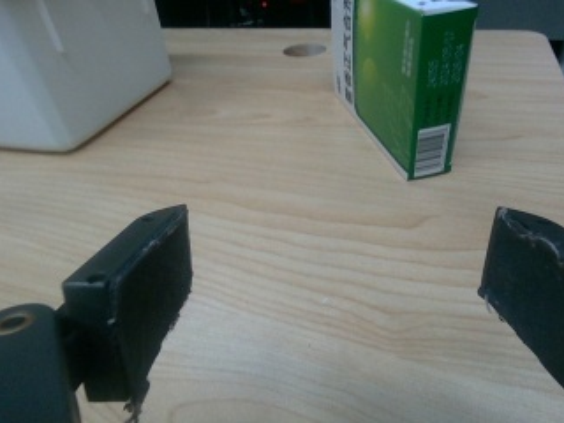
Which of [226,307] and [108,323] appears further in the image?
[226,307]

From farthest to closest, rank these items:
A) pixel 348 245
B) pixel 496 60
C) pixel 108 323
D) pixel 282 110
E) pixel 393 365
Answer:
1. pixel 496 60
2. pixel 282 110
3. pixel 348 245
4. pixel 393 365
5. pixel 108 323

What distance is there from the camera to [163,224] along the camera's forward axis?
3.36 inches

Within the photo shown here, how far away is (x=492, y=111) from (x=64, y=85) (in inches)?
12.31

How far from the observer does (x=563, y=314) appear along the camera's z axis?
0.069 metres

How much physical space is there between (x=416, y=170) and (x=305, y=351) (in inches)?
4.98

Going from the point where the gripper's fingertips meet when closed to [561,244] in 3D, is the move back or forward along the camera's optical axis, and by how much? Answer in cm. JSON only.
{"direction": "back", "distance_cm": 4.1}

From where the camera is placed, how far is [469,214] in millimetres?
198

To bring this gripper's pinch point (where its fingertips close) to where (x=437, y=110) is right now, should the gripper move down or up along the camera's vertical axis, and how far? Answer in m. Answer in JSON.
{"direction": "up", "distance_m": 0.060}

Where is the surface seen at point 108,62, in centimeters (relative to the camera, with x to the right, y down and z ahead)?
(-13.8, -11.9, 31.0)

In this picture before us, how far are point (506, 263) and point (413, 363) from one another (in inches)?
2.86

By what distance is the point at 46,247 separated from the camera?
214mm

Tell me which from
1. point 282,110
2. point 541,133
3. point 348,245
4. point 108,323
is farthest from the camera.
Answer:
point 282,110

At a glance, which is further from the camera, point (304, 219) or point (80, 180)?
point (80, 180)

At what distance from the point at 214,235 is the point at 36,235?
0.346ft

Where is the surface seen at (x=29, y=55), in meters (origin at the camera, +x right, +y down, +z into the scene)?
(-0.161, -0.099, 0.249)

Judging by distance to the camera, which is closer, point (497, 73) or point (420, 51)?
point (420, 51)

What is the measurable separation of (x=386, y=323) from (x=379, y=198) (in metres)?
0.083

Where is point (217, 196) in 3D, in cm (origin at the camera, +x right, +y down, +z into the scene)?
(-3.9, -0.9, 23.4)

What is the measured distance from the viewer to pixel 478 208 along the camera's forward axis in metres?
0.201

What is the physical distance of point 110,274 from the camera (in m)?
0.066

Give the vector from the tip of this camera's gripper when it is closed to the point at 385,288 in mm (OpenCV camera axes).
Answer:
(32, 28, 56)

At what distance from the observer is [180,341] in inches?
6.28

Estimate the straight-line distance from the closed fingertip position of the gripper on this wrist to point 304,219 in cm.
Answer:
9.8

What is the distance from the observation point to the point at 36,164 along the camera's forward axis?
0.948ft

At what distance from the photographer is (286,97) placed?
0.337 meters
